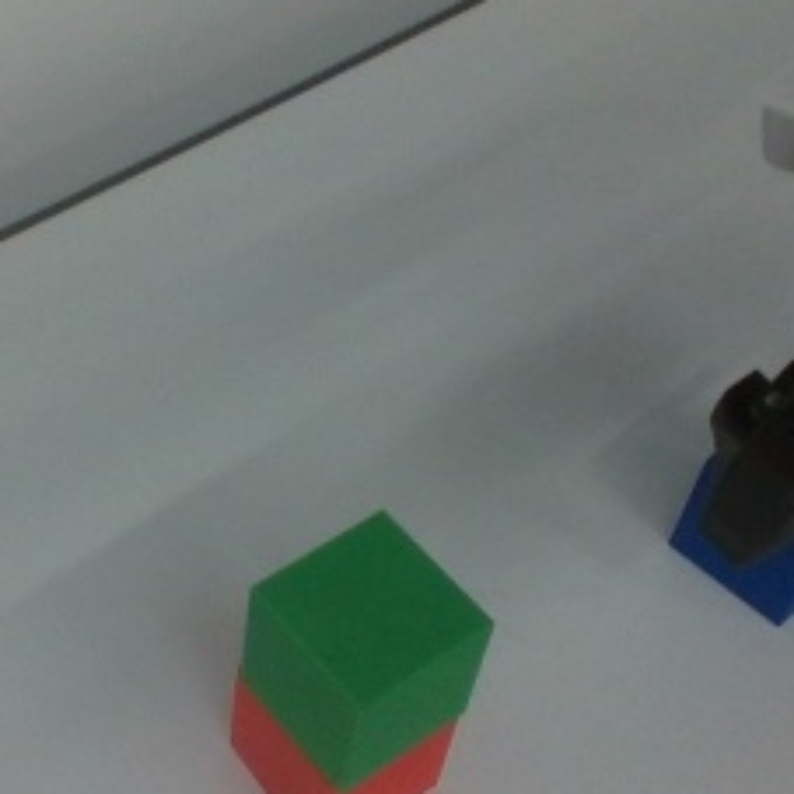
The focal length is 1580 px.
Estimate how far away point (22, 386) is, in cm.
62.8
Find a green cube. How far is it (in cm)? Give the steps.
Pixel: (365, 634)
Edge pixels: (278, 716), (445, 577)
Span in the image = sqrt((445 - 278)^2 + (716 - 577)^2) = 217 px
True span ≈ 6.4 cm
Distance = focal length * true span / span in the image = 1580 * 6.4 / 217 = 46.6 cm
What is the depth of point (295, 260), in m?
0.690
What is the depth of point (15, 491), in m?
0.594
